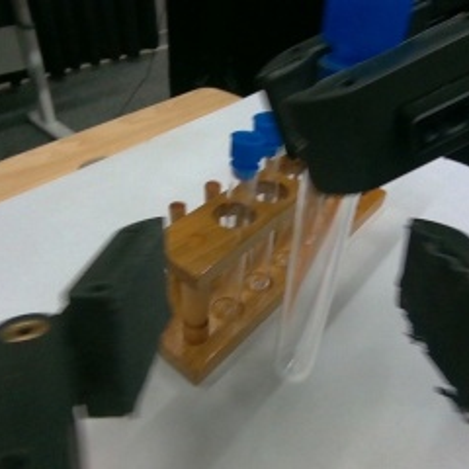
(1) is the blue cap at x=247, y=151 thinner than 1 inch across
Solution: yes
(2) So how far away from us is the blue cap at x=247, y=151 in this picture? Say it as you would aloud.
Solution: eight inches
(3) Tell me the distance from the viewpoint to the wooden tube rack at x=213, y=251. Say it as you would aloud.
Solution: eight inches
